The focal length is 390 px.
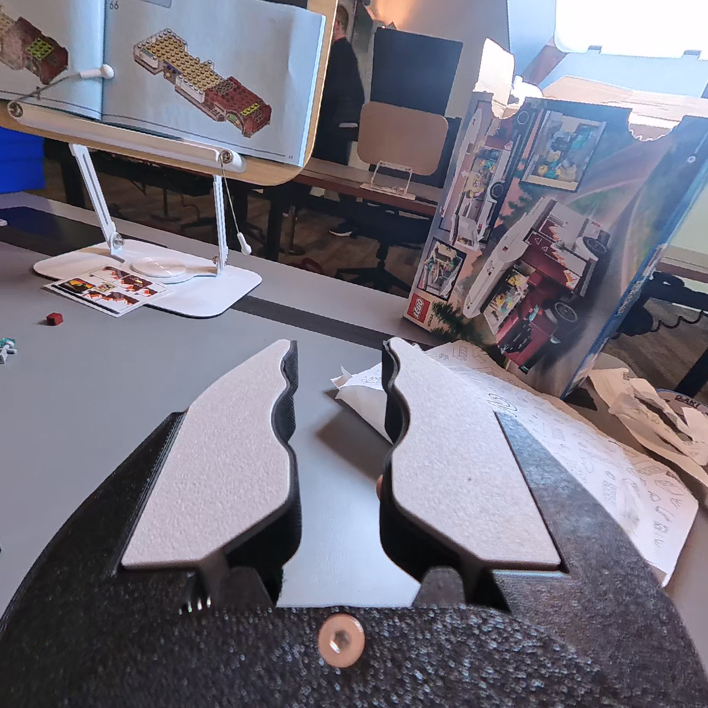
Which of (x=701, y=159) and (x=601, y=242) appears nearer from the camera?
(x=701, y=159)

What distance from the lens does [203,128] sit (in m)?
0.369

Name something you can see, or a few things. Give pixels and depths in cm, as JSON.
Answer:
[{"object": "instruction booklet", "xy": [104, 31], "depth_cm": 34.8}, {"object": "white stand", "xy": [159, 276], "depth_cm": 46.7}, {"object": "sticker sheet", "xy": [109, 289], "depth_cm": 42.1}, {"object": "grey table", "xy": [79, 406], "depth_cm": 27.1}]

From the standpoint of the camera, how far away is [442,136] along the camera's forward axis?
1.548 metres

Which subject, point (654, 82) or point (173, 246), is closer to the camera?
point (654, 82)

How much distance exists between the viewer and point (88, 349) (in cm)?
33.0

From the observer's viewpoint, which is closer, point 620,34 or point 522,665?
point 522,665

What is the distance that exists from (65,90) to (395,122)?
4.727ft

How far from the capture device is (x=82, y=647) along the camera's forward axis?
0.049 metres

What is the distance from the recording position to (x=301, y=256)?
3.096 m

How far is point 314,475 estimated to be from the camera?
10.41 inches

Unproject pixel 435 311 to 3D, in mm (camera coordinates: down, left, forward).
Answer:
(-52, -101, 499)

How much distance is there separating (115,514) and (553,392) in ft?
1.406

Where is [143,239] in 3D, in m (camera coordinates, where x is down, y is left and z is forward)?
(-0.175, 0.326, 0.596)

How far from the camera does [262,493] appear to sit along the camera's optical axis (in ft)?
0.236

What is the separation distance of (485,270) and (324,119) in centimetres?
232.4

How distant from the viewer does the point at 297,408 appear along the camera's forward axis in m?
0.322

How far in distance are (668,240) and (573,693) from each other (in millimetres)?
430
